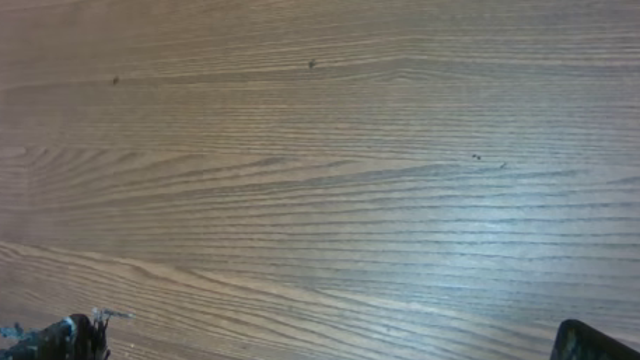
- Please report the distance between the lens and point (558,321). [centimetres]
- around 33.5 cm
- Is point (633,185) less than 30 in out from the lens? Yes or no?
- yes
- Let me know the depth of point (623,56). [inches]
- around 14.0 in
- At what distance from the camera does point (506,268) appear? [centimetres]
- around 35.6 cm
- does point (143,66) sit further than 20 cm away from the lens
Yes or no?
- yes
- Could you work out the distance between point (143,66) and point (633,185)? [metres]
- around 0.519 m
